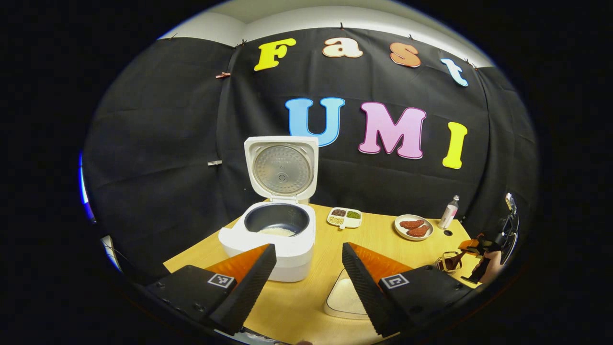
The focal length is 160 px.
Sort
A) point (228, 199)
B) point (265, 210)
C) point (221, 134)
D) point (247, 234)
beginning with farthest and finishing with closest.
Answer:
point (228, 199)
point (221, 134)
point (265, 210)
point (247, 234)

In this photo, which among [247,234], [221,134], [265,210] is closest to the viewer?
[247,234]

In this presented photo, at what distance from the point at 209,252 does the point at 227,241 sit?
0.249m

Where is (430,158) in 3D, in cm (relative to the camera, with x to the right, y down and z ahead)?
(66.9, -10.6, 61.8)

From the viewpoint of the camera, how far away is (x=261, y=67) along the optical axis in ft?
2.463

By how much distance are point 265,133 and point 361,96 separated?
0.610 metres

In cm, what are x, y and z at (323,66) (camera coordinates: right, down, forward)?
(9.9, -69.5, 65.0)

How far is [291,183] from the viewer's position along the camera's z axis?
52.8cm

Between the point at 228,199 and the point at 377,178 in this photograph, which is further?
the point at 228,199

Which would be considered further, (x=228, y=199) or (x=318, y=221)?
(x=228, y=199)

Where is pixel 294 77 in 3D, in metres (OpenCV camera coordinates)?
(-0.071, -0.656, 0.725)

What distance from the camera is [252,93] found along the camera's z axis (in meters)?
0.836

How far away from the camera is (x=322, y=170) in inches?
33.89

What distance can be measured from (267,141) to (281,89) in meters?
0.567

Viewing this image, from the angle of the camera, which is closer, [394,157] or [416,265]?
[416,265]

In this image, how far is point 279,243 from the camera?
29.8 cm

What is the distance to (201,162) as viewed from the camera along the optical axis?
2.690 feet

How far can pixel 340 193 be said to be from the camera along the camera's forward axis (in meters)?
0.868

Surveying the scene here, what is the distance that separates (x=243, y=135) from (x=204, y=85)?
531 millimetres

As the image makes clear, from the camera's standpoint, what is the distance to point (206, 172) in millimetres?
867

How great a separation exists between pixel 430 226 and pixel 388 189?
0.342 meters

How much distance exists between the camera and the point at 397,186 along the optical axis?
73.8 cm

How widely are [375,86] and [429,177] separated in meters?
0.627
